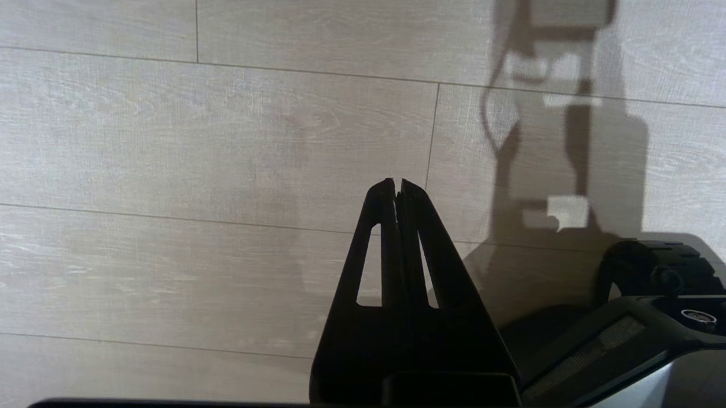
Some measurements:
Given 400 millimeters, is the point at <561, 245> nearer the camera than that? no
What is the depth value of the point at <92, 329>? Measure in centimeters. ~55.6 centimeters
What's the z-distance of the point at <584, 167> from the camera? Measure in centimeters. ~47.8 centimeters
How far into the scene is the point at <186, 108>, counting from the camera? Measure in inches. ~18.5 inches
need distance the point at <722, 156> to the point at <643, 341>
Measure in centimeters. ~33.6 centimeters
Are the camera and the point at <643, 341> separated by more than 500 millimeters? no
